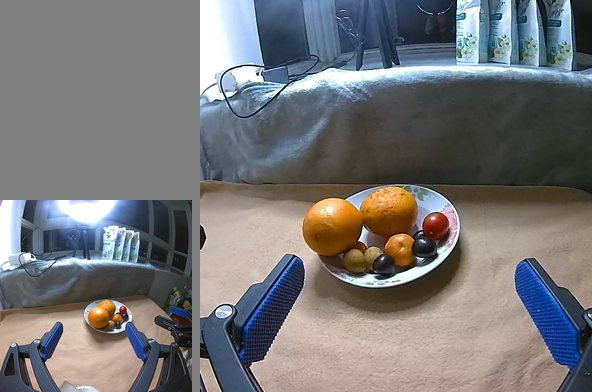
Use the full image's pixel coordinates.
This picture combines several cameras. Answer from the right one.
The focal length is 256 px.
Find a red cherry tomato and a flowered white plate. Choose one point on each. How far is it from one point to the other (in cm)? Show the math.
Red cherry tomato: pixel (436, 226), depth ≈ 28.2 cm
Flowered white plate: pixel (443, 251), depth ≈ 26.5 cm
Offset in the image plane ≈ 2.7 cm
Depth offset = 28.2 − 26.5 = 1.7 cm
Straight-line distance = √(offset in the image plane² + depth offset²) = √(2.7² + 1.7²) = 3.2 cm
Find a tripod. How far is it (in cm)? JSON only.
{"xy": [383, 28], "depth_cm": 38.0}
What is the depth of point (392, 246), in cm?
27.3
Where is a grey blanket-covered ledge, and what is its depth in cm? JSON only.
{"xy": [406, 123], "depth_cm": 34.6}
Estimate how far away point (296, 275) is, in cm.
9.8
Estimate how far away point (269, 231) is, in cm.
36.0
